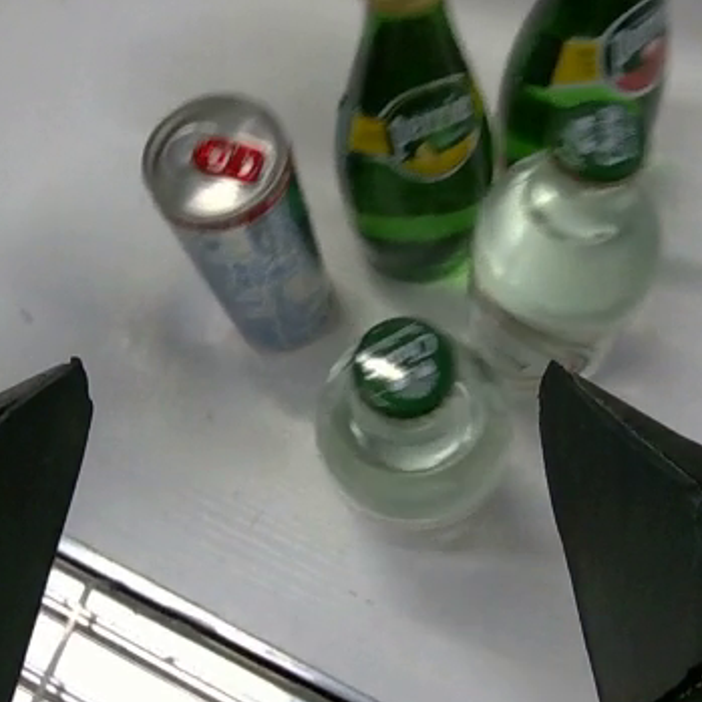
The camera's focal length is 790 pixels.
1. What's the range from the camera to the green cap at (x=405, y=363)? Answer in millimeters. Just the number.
200
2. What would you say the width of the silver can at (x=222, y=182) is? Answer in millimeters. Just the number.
45
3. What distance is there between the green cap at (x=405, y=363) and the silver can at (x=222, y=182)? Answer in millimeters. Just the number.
105
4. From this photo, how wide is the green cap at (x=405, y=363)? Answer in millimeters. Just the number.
25
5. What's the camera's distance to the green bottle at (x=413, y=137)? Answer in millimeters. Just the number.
284
